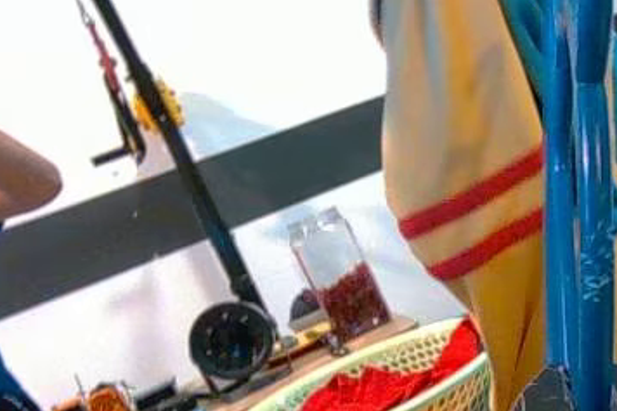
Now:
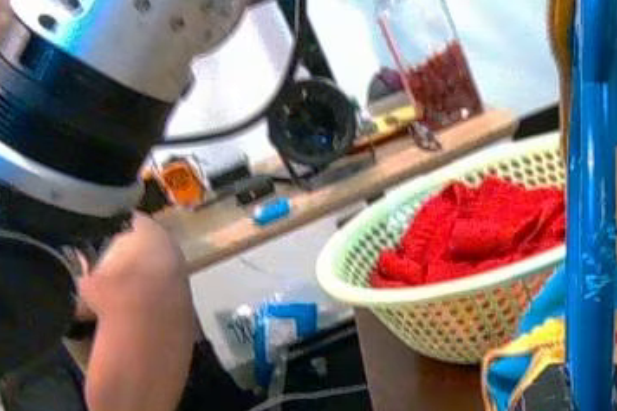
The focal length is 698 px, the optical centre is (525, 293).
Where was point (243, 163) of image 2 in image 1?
[169, 385]
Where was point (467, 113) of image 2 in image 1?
[377, 322]
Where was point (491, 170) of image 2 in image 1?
[373, 361]
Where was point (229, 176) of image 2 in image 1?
[155, 397]
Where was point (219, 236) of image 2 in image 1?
out of view
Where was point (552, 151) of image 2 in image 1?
[421, 341]
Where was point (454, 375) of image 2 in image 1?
out of view
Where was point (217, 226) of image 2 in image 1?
out of view
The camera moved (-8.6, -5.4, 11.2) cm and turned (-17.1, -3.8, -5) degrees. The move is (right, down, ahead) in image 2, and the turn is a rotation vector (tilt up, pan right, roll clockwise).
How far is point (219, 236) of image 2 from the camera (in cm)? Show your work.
In image 1: out of view, so can't triangulate
Depth by eye ~ 106.2 cm
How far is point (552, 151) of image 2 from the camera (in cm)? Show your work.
In image 1: (421, 341)
Lens distortion: small
Without the rotation = (421, 341) rotated by (17.1, 3.8, 5) degrees = (472, 123)
Disparity in x = 472 - 552 = -80 px
Pixels from centre = 472 - 525 = -53 px
Depth = (focal length * move right - pixels from centre * move ahead) / disparity = (698 * (-8.6) - (-53) * 11.2) / (-80) = (-6002.8 - (-593.6)) / (-80) = -5409.2 / (-80) = 67.6 cm
